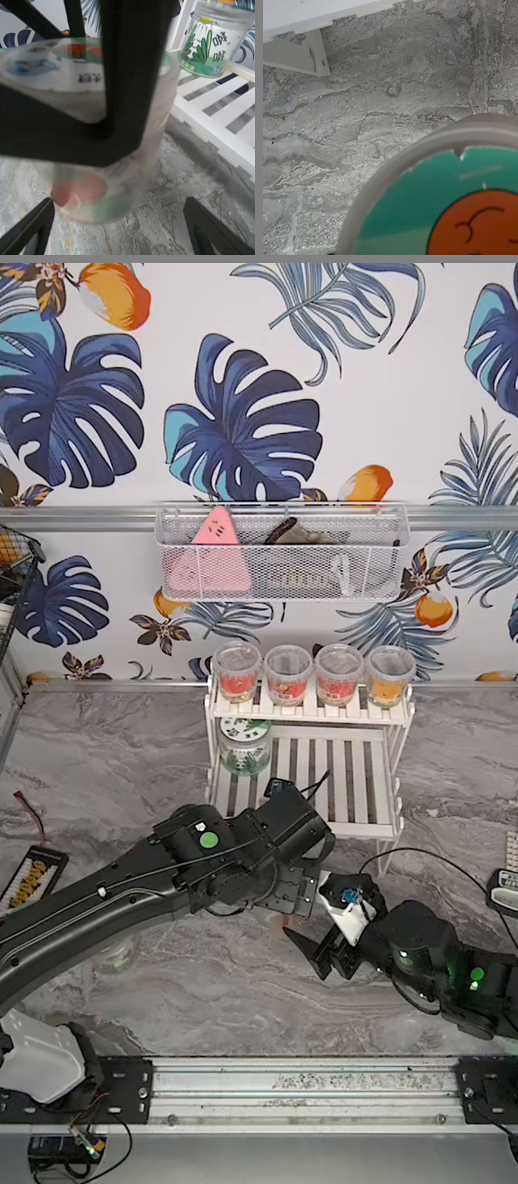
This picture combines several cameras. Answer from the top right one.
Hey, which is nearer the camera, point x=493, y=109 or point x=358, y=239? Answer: Point x=358, y=239.
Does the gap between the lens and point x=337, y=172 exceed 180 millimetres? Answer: Yep.
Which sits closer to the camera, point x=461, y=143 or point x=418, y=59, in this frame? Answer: Point x=461, y=143.
